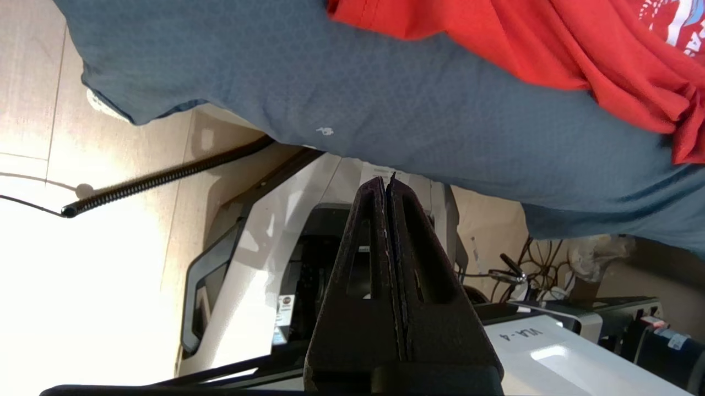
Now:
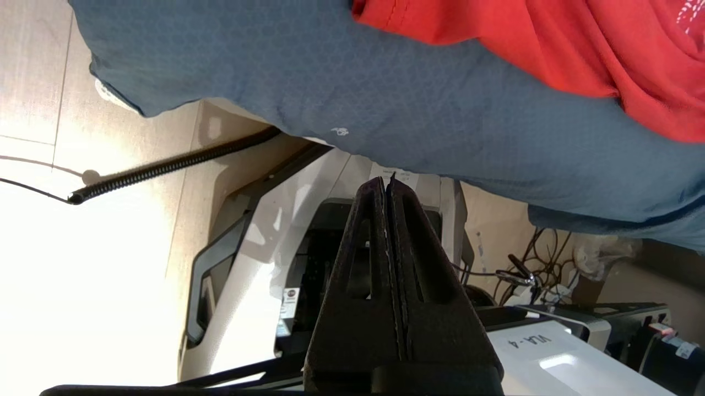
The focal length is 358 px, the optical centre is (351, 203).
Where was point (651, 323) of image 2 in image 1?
[643, 316]
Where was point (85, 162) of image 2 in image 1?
[78, 176]
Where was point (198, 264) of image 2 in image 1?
[192, 272]
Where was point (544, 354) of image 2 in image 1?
[535, 346]
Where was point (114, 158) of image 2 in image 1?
[107, 171]
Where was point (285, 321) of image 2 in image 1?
[281, 329]
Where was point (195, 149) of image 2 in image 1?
[188, 161]
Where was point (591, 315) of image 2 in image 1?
[582, 309]
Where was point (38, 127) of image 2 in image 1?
[32, 143]
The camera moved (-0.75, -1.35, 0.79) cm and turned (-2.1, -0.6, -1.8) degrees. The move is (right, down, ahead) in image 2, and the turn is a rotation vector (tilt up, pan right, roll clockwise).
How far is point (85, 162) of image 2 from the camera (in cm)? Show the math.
In image 1: (78, 176)
Lens distortion: small
Corrected for the turn = (78, 176) rotated by (2.1, 0.6, 1.8) degrees = (84, 155)
Shift in y = 155 - 162 = -7 px, too small to triangulate
Depth ≈ 60.8 cm
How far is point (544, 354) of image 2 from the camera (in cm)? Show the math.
In image 1: (535, 346)
Lens distortion: small
Corrected for the turn = (535, 346) rotated by (2.1, 0.6, 1.8) degrees = (533, 337)
Shift in y = 337 - 354 = -17 px
Pixels from centre = 337 - 203 = 134 px
Depth = (focal length · move down - pixels from centre · move ahead) / shift = (358 · (-1.35) - 134 · 0.79) / (-17) = (-483.3 - 105.86) / (-17) = -589.16 / (-17) = 34.7 cm
